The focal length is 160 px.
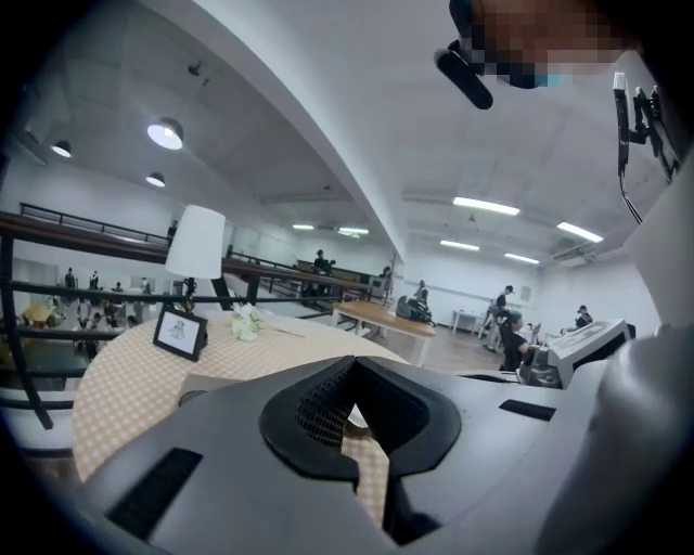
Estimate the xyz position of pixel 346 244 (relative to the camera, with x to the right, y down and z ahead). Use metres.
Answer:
(-0.170, -1.130, 5.645)

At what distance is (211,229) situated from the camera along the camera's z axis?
33.1 centimetres

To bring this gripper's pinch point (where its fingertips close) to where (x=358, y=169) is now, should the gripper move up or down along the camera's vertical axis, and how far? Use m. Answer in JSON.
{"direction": "up", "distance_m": 1.280}

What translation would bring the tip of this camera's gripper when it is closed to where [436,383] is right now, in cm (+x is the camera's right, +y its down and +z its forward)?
(3.1, -0.5, -4.7)

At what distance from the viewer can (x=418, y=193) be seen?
3603mm

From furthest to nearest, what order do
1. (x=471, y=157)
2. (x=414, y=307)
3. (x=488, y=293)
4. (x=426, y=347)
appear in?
(x=488, y=293), (x=471, y=157), (x=414, y=307), (x=426, y=347)

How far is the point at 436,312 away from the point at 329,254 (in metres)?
4.327

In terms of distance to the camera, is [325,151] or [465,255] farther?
[465,255]

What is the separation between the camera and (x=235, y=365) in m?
0.340

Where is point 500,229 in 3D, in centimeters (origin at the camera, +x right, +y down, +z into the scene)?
(416.2, -133.6, 358.9)

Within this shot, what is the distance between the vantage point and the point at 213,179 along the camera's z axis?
3.347 meters

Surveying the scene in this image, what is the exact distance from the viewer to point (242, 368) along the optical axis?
34.3 cm

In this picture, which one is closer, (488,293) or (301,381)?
(301,381)

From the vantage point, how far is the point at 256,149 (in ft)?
8.270

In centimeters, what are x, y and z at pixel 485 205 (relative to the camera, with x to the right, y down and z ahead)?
(230.0, -123.3, 224.8)

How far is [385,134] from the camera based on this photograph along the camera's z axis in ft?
7.136

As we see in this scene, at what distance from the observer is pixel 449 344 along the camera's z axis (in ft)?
11.928

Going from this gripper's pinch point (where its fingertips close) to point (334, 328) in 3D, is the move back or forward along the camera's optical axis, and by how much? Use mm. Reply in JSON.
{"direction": "forward", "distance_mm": 748}

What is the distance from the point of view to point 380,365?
9.2 centimetres

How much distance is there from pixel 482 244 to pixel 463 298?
2.004 meters

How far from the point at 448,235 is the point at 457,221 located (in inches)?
40.36

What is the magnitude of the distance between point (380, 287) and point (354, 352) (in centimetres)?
288.7

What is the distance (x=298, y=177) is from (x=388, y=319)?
3.735 metres

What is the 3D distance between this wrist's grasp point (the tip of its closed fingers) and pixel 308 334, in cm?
64.1

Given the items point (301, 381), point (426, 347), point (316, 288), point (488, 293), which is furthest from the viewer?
point (488, 293)

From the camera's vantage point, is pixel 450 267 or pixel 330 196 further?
pixel 450 267

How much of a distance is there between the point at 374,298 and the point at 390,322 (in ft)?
6.732
